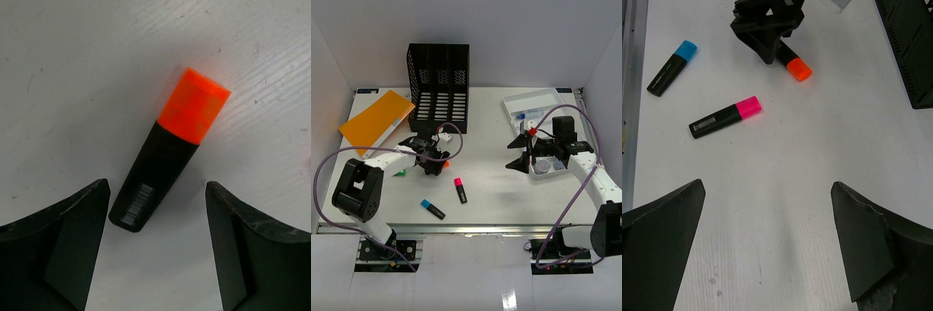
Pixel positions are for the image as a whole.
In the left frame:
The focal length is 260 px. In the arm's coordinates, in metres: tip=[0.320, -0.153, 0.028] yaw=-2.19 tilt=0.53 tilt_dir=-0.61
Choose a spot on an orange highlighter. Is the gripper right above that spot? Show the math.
Orange highlighter: pixel (172, 152)
Where the gripper would land: (156, 186)
Offset right in the image ~ 0.009 m
Offset up in the image ~ 0.024 m
Image right, in the arm's axes = (cos(yaw), sin(yaw)) = (cos(-2.19), sin(-2.19)) = (-0.580, -0.814)
Image up, in the arm's axes = (-sin(yaw), cos(yaw)) = (0.814, -0.580)
Move = offset right * image right + offset up * image up = 0.009 * (-0.580, -0.814) + 0.024 * (0.814, -0.580) = (0.014, -0.021) m
Target = tip + move = (0.320, -0.153) + (0.014, -0.021) = (0.334, -0.174) m
Distance to move = sqrt(0.014**2 + (-0.021)**2) = 0.025 m
Lined up (within 0.02 m)? 0.025 >= 0.02, so no
